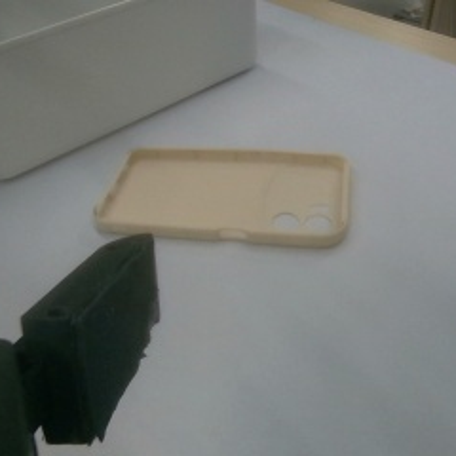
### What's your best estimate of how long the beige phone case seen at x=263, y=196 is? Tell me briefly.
Looks like 17.0 centimetres.

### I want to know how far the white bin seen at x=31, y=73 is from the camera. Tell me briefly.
Approximately 28.3 centimetres.

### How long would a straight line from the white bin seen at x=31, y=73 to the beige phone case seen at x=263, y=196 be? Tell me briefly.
Best guess: 18.1 centimetres.

